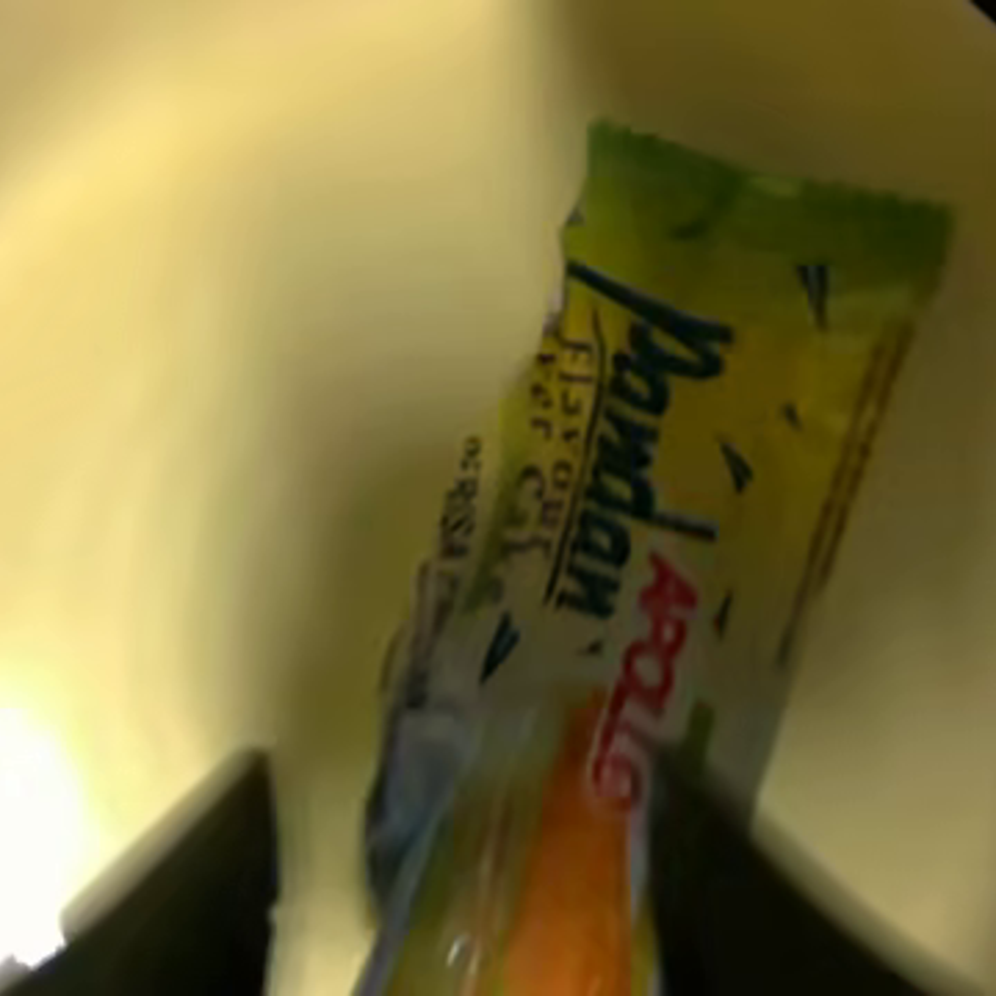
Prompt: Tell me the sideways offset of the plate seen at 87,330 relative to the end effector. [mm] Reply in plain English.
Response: To line the gripper up with the plate seen at 87,330, it needs to move 45 millimeters left.

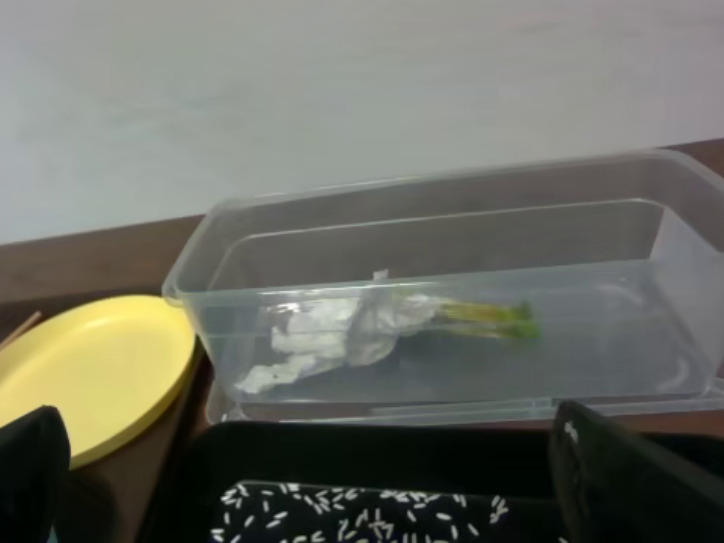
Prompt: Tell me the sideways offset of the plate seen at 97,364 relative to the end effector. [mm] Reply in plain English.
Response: To line the gripper up with the plate seen at 97,364, it needs to move 168 millimeters left.

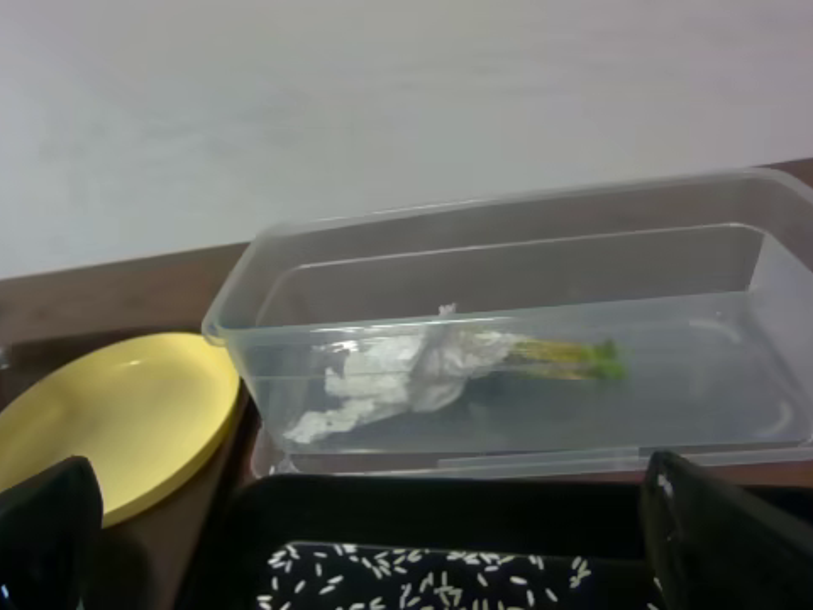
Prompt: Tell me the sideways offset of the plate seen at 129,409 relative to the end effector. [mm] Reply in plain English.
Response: To line the gripper up with the plate seen at 129,409, it needs to move 171 millimeters left.

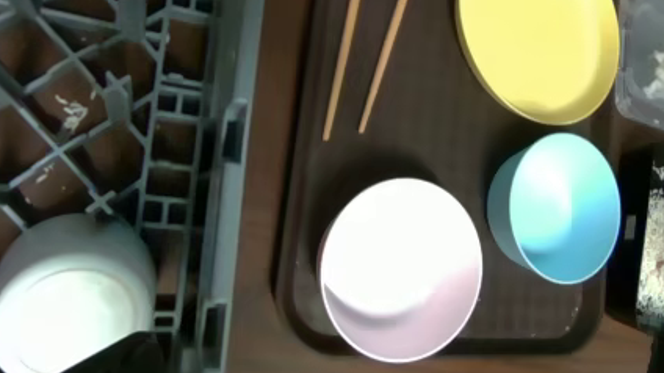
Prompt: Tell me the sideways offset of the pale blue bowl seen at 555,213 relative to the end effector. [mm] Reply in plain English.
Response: To line the gripper up with the pale blue bowl seen at 555,213, it needs to move 139 millimeters right.

